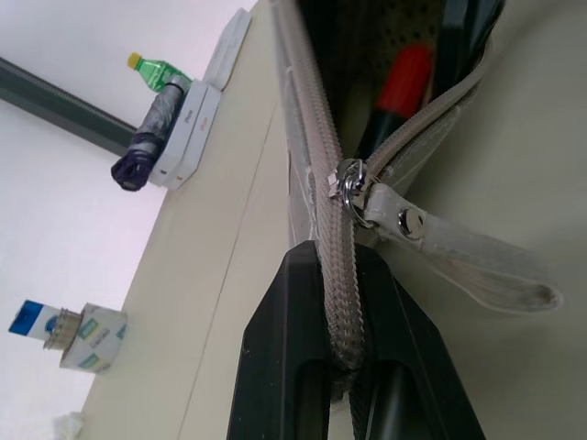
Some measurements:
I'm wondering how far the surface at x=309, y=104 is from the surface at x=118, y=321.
52.2 cm
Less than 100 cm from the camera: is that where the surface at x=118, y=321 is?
yes
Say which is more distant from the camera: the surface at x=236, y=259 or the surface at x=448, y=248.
the surface at x=236, y=259
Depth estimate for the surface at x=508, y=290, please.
9.0 cm
